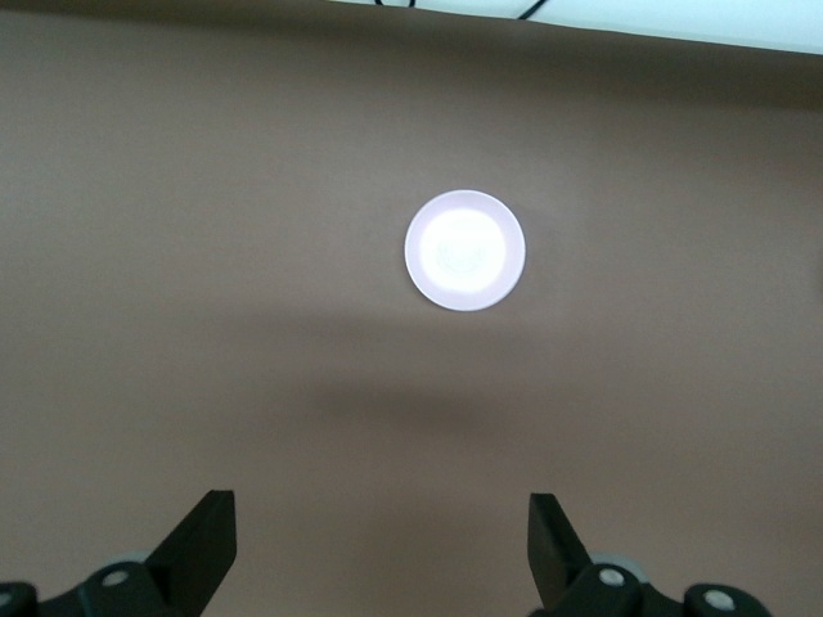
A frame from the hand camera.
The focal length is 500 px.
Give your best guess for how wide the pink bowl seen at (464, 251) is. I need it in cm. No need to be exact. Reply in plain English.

The pink bowl seen at (464, 251) is approximately 13 centimetres in width.

